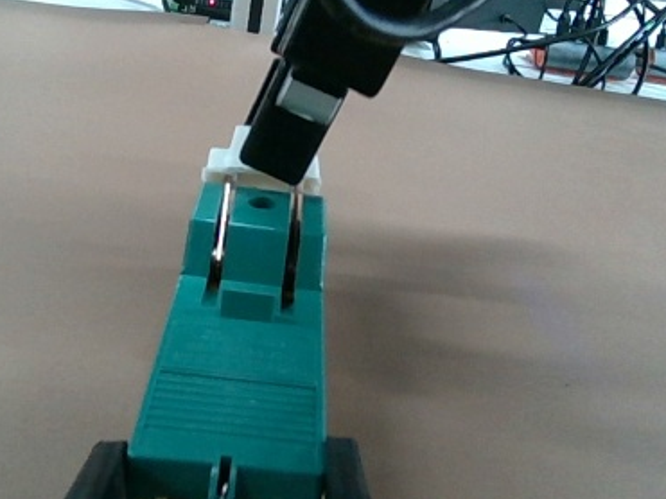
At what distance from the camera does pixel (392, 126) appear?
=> Pixel (392, 126) sits about 0.439 m away.
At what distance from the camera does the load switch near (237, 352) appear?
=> The load switch near (237, 352) sits about 0.173 m away.
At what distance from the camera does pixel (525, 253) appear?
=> Pixel (525, 253) sits about 0.319 m away.
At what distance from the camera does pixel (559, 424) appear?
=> Pixel (559, 424) sits about 0.222 m away.
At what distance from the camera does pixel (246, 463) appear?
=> Pixel (246, 463) sits about 0.144 m away.
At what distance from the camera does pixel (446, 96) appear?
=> Pixel (446, 96) sits about 0.522 m away.
